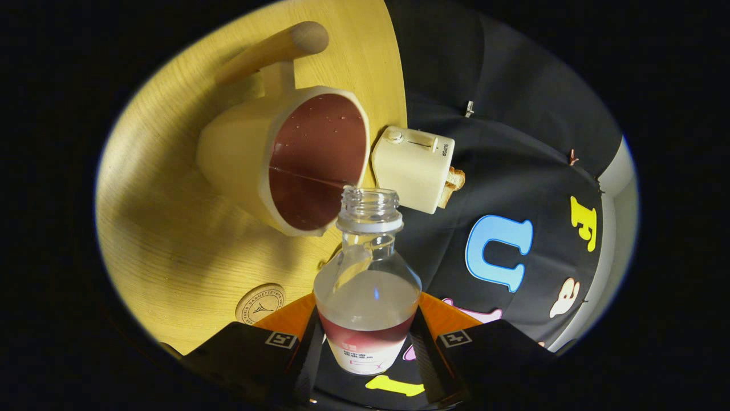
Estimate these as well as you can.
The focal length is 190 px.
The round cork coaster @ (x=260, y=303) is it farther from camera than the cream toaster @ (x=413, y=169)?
No
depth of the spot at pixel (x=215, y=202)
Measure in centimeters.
12.3 cm
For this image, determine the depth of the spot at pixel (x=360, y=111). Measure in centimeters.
7.9 cm
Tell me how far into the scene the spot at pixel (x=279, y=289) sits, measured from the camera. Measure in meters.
0.231 m
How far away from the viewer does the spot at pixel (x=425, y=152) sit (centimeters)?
32.1 cm
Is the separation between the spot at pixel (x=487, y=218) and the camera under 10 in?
No
